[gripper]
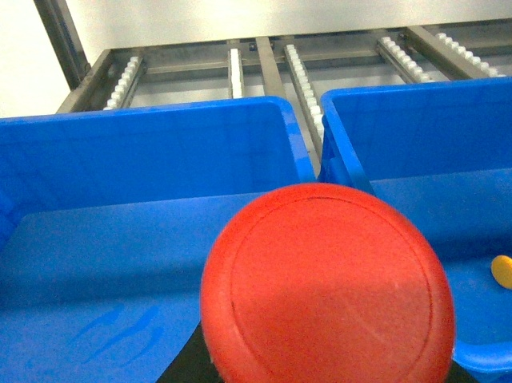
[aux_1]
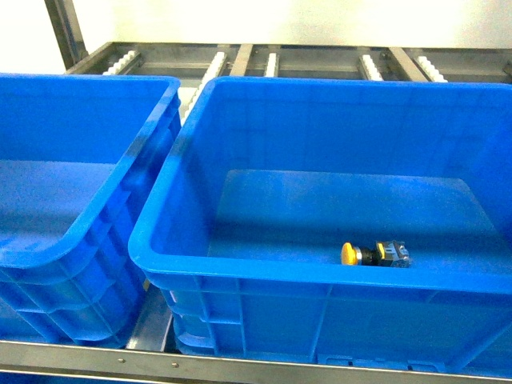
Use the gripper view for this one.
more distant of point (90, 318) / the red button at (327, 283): Point (90, 318)
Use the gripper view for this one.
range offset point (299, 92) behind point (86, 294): 38 cm
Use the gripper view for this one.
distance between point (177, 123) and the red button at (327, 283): 37 cm
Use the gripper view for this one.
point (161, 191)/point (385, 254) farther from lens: Point (161, 191)
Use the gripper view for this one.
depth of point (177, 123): 40 cm
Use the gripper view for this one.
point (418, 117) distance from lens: 43 cm
